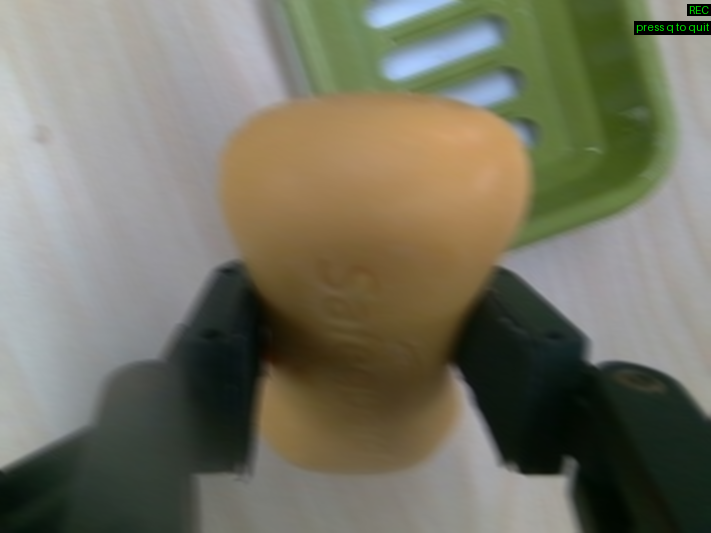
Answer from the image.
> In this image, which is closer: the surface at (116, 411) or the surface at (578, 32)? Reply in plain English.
Should be the surface at (116, 411).
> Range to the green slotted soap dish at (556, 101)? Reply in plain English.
The depth is 162 mm.
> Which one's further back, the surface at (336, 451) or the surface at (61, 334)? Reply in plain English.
The more distant is the surface at (61, 334).
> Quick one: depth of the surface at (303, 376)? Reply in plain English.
It's roughly 89 mm from the lens.
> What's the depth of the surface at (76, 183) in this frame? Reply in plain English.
About 163 mm from the camera.
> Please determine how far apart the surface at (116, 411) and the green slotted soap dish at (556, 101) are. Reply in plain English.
My estimate is 158 mm.
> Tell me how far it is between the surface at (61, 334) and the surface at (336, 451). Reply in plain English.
The distance is about 128 mm.
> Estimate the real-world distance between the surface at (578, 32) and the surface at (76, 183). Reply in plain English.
Best guess: 173 mm.
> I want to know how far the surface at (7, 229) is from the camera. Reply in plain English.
Its depth is about 163 mm.
